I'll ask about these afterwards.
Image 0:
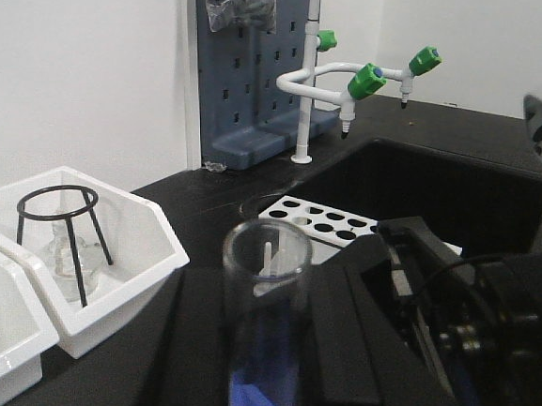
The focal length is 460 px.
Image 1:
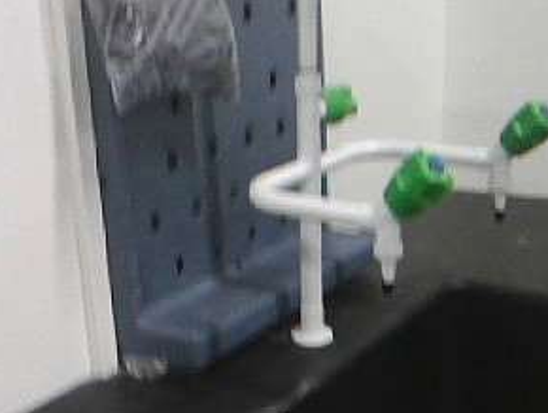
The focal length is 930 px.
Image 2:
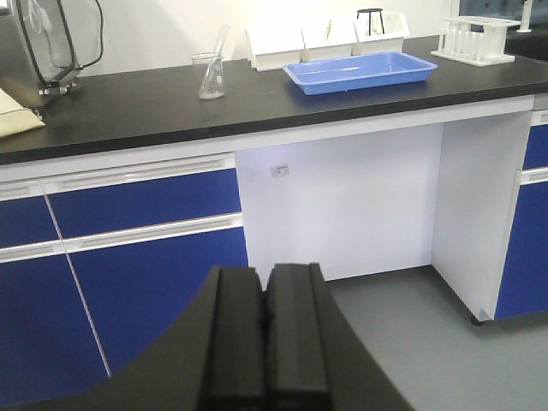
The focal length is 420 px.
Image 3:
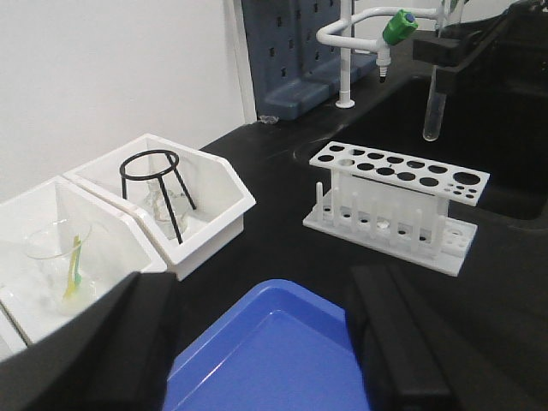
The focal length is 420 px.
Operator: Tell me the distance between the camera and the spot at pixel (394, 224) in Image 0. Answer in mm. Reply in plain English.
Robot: The depth of the spot at pixel (394, 224) in Image 0 is 286 millimeters.
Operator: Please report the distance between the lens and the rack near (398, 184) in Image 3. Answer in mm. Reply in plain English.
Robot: The z-distance from the camera to the rack near (398, 184) in Image 3 is 544 millimeters.
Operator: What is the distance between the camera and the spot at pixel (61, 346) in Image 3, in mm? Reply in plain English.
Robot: From where the picture was taken, the spot at pixel (61, 346) in Image 3 is about 82 millimeters away.
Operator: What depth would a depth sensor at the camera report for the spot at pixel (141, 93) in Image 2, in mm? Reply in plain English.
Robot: Looking through the camera, the spot at pixel (141, 93) in Image 2 is about 1147 millimeters away.
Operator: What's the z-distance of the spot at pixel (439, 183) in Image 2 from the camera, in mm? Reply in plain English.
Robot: The distance from the camera to the spot at pixel (439, 183) in Image 2 is 1383 millimeters.
